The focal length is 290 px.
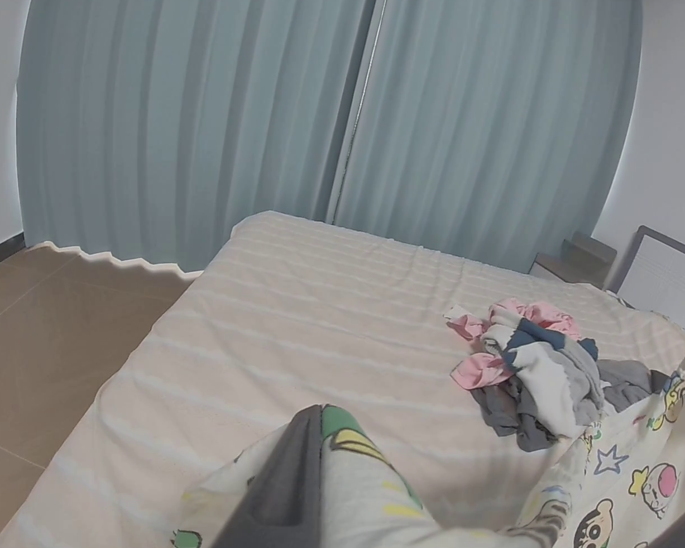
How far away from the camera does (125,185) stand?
1.07m

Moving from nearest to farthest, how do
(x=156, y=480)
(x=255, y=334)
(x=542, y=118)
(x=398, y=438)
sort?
(x=156, y=480)
(x=398, y=438)
(x=255, y=334)
(x=542, y=118)

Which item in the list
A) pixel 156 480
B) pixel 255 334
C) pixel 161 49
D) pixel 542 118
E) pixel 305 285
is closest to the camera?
pixel 156 480

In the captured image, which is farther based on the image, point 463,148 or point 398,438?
point 463,148

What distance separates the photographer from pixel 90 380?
655 millimetres

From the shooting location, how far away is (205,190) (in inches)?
45.17

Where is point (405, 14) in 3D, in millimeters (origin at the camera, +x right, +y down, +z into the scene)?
(280, -1058, 916)

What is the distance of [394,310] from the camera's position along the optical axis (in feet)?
2.14

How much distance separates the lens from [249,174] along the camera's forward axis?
44.92 inches

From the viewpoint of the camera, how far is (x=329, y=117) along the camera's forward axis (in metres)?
1.07

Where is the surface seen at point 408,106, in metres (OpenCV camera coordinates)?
(0.287, -0.696, 1.091)

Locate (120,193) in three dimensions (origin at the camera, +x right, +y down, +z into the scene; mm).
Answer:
(-1016, -364, 1078)

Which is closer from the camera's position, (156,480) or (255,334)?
(156,480)

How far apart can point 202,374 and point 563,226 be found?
77.56 inches

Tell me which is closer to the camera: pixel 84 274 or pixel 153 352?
pixel 153 352

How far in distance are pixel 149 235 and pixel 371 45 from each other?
4.241 ft

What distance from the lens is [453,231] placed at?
1.38 m

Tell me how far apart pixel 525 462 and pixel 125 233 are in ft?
5.35

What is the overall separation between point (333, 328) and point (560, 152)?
5.244 feet

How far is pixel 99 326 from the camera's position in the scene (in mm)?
845

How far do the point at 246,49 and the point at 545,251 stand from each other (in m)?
1.91

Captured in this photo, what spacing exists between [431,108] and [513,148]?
19.03 inches

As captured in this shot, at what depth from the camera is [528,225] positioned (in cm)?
145.7
